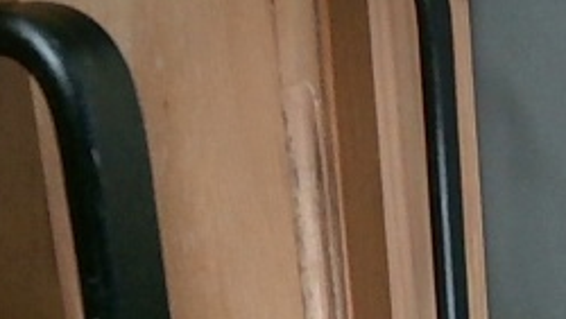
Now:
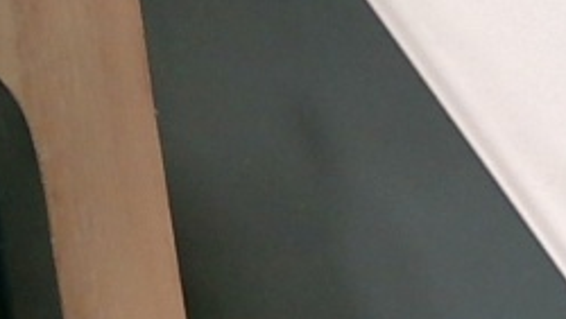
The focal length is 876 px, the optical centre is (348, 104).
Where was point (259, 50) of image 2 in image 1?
out of view
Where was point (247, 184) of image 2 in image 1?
out of view
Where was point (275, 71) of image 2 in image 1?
out of view
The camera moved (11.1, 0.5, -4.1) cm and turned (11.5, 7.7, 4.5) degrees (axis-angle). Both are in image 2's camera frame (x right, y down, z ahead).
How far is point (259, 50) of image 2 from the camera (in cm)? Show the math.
Same point in image 1: out of view, so can't triangulate
Depth: about 41.1 cm
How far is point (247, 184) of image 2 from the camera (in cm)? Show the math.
Same point in image 1: out of view, so can't triangulate
Depth: about 41.6 cm
